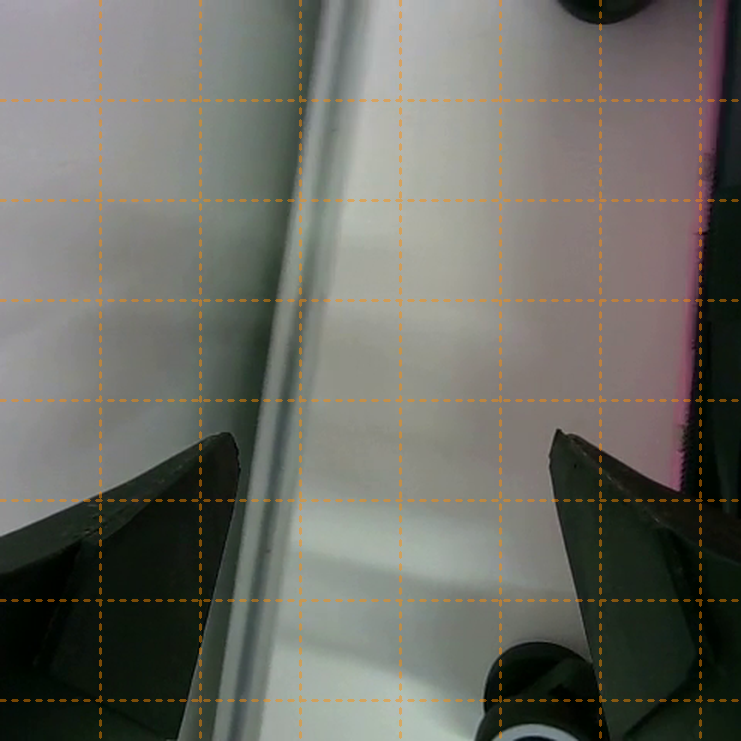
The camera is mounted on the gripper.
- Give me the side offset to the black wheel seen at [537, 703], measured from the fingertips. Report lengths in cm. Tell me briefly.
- Something like 5.5 cm to the right.
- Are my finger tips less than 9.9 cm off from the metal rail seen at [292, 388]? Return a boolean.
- false
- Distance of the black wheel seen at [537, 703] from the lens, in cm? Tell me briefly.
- Depth: 24.5 cm.
